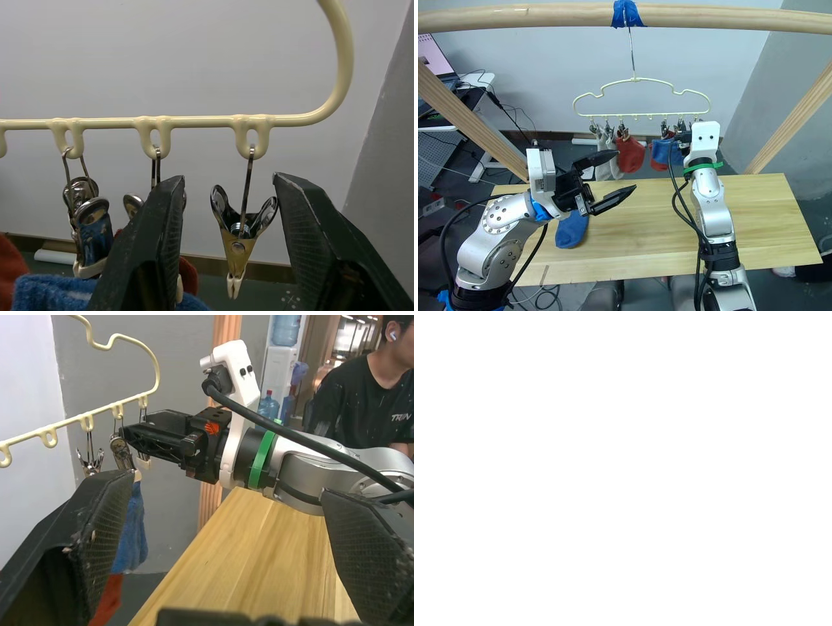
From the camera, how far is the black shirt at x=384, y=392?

About 94.5 cm.

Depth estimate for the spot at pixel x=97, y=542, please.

About 6.9 cm.

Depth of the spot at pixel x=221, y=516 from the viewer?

About 54.6 cm.

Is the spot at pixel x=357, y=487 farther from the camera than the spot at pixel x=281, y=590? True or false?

False.

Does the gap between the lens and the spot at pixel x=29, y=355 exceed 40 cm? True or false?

True.

